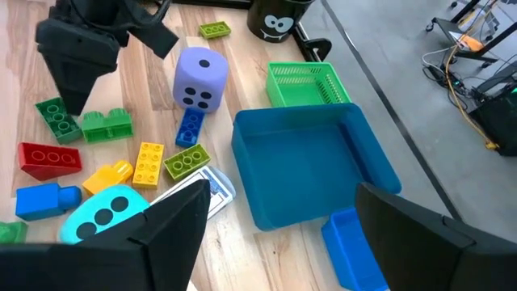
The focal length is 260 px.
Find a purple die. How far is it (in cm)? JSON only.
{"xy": [199, 74], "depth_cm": 40.0}
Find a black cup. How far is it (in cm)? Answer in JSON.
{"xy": [279, 17], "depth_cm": 56.0}
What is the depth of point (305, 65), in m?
0.539
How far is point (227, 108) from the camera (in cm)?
48.9
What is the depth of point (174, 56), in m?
0.511
